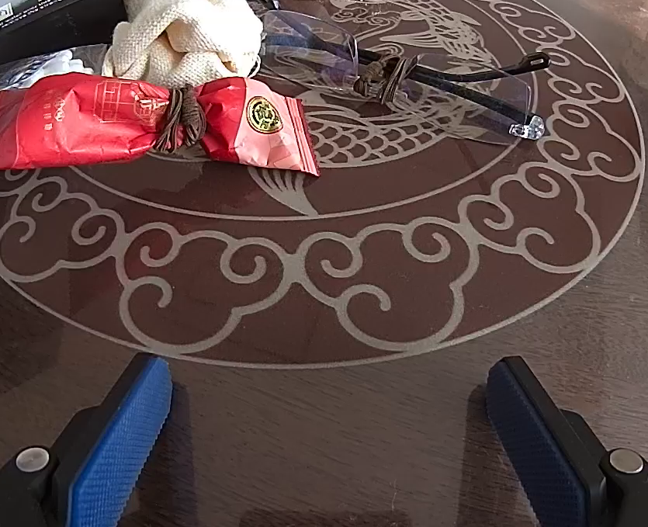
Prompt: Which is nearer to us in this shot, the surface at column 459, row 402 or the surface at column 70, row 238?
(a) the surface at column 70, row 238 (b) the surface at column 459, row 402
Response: (b) the surface at column 459, row 402

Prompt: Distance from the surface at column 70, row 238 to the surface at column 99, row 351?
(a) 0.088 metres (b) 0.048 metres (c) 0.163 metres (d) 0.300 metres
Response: (b) 0.048 metres

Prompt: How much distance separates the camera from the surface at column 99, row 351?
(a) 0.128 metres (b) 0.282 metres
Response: (a) 0.128 metres

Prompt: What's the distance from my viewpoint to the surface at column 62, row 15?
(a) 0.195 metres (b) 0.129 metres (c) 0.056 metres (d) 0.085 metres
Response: (a) 0.195 metres

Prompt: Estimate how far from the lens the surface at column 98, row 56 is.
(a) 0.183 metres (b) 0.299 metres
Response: (a) 0.183 metres

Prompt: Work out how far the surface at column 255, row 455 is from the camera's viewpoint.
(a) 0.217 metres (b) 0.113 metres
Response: (b) 0.113 metres

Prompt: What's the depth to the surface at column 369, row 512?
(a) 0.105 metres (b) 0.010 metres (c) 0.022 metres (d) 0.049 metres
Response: (a) 0.105 metres

